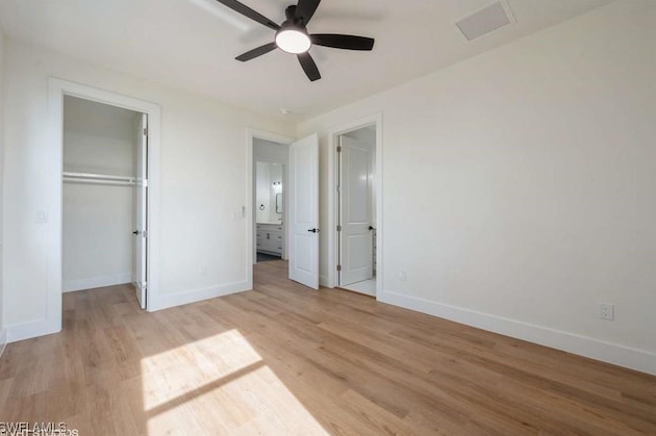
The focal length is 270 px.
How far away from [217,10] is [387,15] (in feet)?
4.38

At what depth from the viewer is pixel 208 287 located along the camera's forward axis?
3.76m

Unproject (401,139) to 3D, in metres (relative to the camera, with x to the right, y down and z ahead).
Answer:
(0.91, -0.96, 3.39)

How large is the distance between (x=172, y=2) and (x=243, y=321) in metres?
2.87

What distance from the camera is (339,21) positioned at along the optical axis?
2242mm

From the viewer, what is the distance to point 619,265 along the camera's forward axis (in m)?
2.09

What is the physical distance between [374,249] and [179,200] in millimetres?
3339

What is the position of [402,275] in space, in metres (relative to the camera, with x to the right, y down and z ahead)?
(0.92, 0.71, 3.39)

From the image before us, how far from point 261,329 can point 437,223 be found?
86.3 inches

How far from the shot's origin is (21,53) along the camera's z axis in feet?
8.27

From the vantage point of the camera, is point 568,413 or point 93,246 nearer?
point 568,413

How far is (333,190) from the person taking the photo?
168 inches

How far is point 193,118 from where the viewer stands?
3612 millimetres

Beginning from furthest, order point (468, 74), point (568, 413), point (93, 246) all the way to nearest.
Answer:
point (93, 246) → point (468, 74) → point (568, 413)

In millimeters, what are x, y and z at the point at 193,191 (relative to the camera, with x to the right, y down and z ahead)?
(-1780, -343, 3626)

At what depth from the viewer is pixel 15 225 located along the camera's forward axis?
246 cm

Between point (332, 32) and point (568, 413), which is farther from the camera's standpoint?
point (332, 32)

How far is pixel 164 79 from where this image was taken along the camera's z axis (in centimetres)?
322

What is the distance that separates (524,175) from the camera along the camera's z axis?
250 cm

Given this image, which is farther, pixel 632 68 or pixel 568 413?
pixel 632 68

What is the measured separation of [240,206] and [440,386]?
130 inches

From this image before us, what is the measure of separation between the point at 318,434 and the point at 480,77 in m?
3.26

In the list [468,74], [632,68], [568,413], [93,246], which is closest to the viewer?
[568,413]
